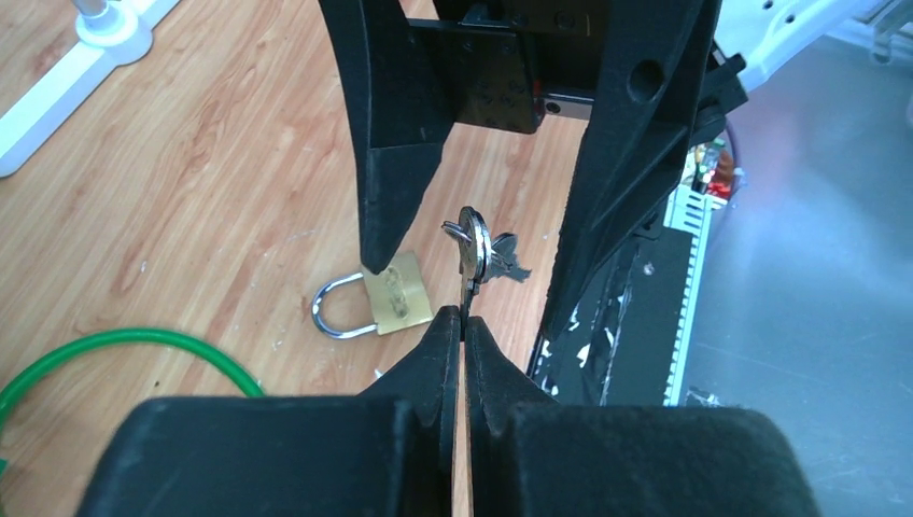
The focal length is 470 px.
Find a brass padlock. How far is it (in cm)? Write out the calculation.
Pixel: (397, 295)
Edge pixels: (314, 317), (423, 285)
Size in the image = sqrt((423 - 314)**2 + (317 - 285)**2) = 114 px
True size ~ 10.0 cm
Distance from the camera = focal length * true size / size in the image = 470 * 10.0 / 114 = 41.2 cm
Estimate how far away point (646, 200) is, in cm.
16.1
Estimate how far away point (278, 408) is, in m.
0.034
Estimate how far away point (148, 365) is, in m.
0.384
